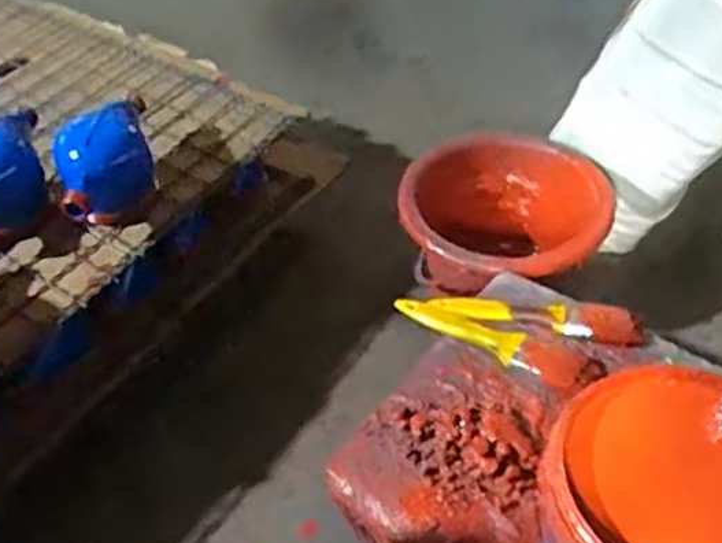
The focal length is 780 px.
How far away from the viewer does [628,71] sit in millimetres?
841

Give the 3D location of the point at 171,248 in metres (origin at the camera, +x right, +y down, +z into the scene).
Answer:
(-0.186, -0.022, 0.776)

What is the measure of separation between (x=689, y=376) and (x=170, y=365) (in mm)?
566

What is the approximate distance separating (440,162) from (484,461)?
1.287ft

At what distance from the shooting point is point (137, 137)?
720 mm

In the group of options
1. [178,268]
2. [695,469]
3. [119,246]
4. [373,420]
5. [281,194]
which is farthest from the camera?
[281,194]

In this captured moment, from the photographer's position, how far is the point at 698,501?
437mm

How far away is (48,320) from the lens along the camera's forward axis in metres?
0.67

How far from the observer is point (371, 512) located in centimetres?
54.7

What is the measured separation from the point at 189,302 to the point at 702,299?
0.68 m

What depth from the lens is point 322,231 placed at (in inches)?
36.82

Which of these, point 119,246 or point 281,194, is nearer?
point 119,246

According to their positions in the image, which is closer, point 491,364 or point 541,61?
point 491,364

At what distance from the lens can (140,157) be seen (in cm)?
72.4

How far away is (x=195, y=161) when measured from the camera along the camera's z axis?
814 mm

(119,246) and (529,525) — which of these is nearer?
(529,525)

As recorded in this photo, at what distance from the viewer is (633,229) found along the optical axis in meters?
0.93

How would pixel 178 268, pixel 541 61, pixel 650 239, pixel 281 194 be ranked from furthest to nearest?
1. pixel 541 61
2. pixel 650 239
3. pixel 281 194
4. pixel 178 268

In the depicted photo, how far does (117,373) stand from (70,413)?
0.216 feet

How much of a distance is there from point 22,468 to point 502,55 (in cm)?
143.3

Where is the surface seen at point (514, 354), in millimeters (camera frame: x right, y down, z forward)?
(122, 66, 614)

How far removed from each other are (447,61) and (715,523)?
1.56 m

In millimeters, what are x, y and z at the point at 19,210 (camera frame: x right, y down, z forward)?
(-305, -54, 710)
